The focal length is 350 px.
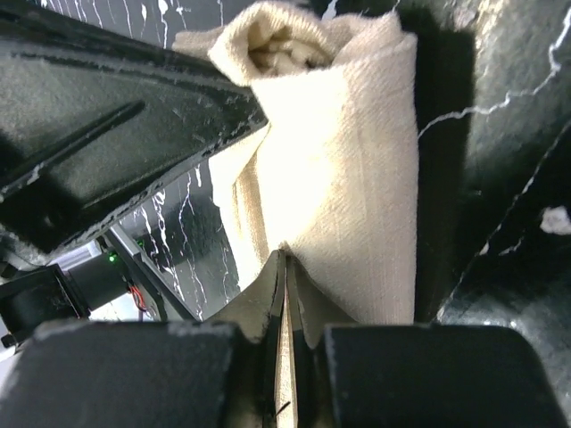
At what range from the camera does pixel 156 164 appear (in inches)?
4.23

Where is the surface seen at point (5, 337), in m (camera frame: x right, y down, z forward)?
(-0.289, 0.122, 0.352)

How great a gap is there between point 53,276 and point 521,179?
1.531 ft

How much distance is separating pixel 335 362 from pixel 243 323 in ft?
0.161

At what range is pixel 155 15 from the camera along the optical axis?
163 millimetres

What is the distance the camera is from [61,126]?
0.306 ft

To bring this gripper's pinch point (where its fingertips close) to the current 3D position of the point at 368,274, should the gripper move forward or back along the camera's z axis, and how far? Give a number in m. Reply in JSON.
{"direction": "back", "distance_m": 0.051}

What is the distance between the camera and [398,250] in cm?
9.8

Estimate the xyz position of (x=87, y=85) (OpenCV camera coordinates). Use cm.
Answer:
(-5.1, -3.4, 8.8)

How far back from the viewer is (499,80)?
2.88 inches

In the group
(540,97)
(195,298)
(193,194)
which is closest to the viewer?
(540,97)

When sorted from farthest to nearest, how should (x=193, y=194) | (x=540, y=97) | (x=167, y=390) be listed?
(x=193, y=194) → (x=540, y=97) → (x=167, y=390)

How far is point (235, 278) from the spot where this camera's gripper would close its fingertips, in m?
0.085

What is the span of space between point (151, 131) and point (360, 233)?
0.066m

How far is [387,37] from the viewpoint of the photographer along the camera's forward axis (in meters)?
0.076

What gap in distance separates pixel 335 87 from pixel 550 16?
41mm

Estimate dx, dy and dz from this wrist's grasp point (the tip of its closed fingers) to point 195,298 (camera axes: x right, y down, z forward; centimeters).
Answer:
(-8.2, 5.3, 16.3)

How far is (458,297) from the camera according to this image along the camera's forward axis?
0.340 ft

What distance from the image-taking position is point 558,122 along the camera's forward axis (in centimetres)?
6.9

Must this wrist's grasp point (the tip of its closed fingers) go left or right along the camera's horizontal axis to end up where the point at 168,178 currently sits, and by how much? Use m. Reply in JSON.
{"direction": "left", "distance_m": 0.036}

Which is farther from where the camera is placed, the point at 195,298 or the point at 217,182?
the point at 195,298

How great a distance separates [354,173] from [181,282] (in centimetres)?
27.4

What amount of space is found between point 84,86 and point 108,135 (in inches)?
0.56

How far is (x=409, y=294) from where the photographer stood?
0.350 feet

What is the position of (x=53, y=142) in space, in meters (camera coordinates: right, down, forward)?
(-0.065, -0.021, 0.095)

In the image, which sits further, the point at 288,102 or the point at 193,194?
the point at 193,194

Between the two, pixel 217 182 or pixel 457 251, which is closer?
pixel 457 251
